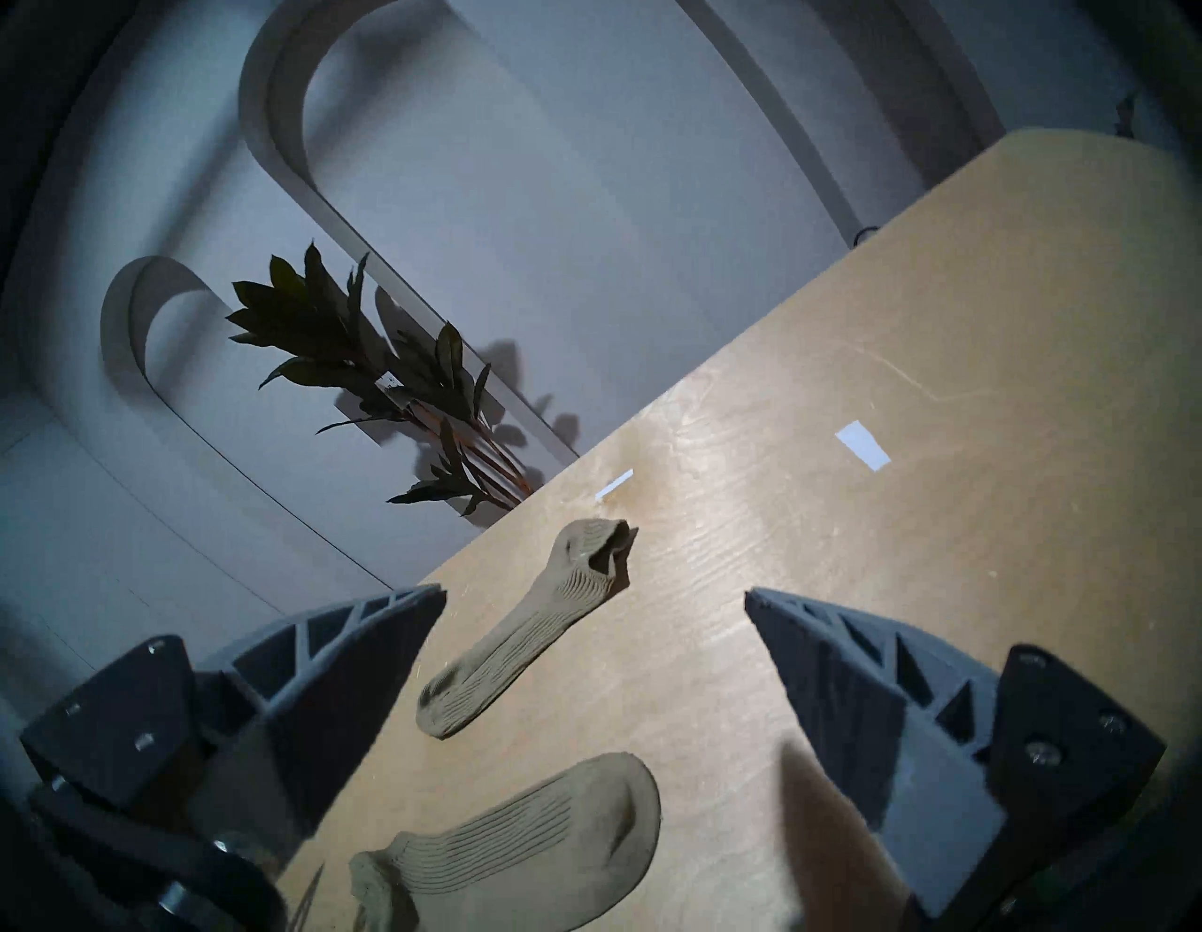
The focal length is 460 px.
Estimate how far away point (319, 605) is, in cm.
217.4
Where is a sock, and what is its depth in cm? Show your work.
Pixel: (574, 584)
Endpoints: (434, 736), (622, 521)
Span in the image = sqrt((622 - 434)**2 + (736 - 521)**2) = 286 px
Real span ~ 21.1 cm
Depth = focal length * real span / span in the image = 460 * 21.1 / 286 = 33.9 cm
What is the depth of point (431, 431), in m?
1.66
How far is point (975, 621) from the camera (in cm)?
14.2
